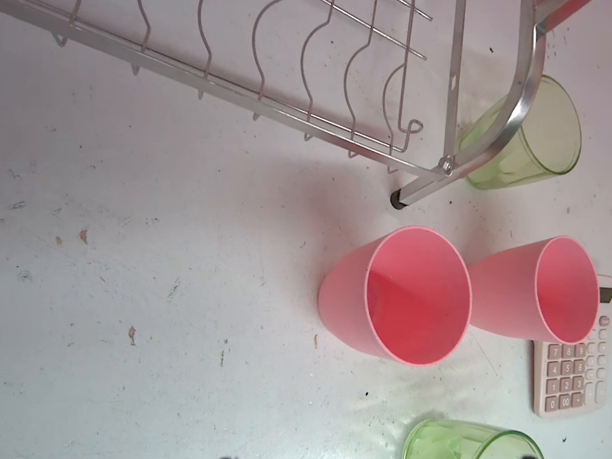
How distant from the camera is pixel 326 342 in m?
0.306

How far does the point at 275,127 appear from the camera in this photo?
0.323 m

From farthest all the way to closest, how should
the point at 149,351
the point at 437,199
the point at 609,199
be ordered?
1. the point at 609,199
2. the point at 437,199
3. the point at 149,351

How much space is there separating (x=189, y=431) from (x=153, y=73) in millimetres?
229

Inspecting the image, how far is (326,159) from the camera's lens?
33.3cm

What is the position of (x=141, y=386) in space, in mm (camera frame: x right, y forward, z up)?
(-101, 262, -94)

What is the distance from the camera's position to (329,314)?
0.279m

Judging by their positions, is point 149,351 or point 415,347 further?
point 149,351

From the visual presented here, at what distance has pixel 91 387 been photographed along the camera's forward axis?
0.836 feet

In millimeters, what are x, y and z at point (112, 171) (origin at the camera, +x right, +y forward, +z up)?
(-120, 281, 33)

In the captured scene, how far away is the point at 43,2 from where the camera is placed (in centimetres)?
28.7

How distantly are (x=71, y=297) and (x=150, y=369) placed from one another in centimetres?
6.1

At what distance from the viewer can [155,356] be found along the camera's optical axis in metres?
0.268

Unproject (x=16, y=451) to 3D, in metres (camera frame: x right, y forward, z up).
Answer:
(-0.156, 0.239, -0.116)

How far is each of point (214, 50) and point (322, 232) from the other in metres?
0.149

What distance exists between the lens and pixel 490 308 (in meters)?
0.306

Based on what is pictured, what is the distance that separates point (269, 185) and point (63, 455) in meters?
0.202

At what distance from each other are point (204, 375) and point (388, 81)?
0.279 meters

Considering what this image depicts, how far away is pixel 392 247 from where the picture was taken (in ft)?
0.843

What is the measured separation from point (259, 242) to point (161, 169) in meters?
0.079

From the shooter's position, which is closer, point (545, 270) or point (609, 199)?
point (545, 270)

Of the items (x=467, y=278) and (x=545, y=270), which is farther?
(x=545, y=270)

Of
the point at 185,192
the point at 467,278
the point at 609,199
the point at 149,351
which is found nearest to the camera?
the point at 467,278
